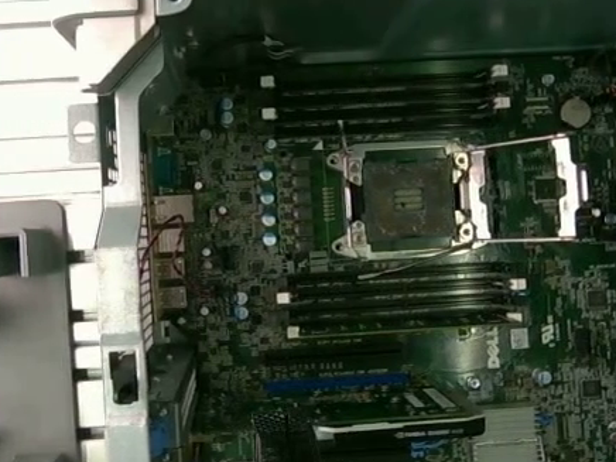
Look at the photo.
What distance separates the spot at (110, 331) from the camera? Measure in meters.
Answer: Maybe 0.204 m.
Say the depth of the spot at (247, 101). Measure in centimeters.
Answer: It's about 35.7 cm away.
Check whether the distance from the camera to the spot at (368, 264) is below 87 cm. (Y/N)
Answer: Y.
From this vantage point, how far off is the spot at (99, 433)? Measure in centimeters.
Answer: The depth is 36.7 cm.
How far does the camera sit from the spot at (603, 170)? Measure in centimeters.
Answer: 39.0 cm from the camera.
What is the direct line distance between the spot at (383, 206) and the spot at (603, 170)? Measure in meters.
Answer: It comes to 0.151 m.
